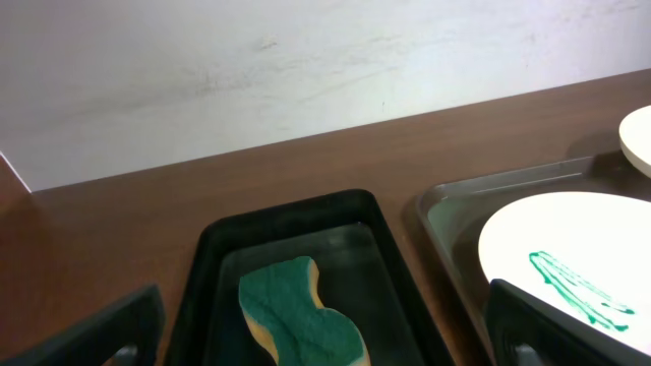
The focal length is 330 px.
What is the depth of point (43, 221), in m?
0.52
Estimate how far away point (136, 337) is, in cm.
8.4
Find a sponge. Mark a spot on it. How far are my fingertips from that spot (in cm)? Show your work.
Where the fingertips would meet: at (323, 300), depth ≈ 9.5 cm
Sponge: at (300, 315), depth ≈ 24.8 cm
Ahead = object depth − fingertip depth = 24.8 − 9.5 = 15.3 cm
Right of the fingertips ≈ -1.9 cm
Down from the fingertips ≈ 6.6 cm
Distance = √(ahead² + right² + down²) = √(15.3² + (-1.9)² + 6.6²) = 16.8 cm
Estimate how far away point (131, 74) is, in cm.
55.3
